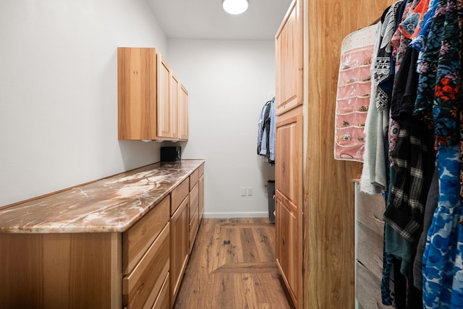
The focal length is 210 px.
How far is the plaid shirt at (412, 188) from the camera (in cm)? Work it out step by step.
Edges: (418, 124), (402, 236)
Physical size: about 35.3 cm
Apparent size = sqrt((418 - 402)^2 + (236 - 124)^2) = 113 px
Distance from the camera = focal length * physical size / apparent size = 210 * 35.3 / 113 = 65.6 cm
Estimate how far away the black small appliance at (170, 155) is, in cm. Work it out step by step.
Edges: (160, 154), (181, 154)
Physical size: about 30.7 cm
Apparent size = 181 - 160 = 21 px
Distance from the camera = focal length * physical size / apparent size = 210 * 30.7 / 21 = 307.0 cm
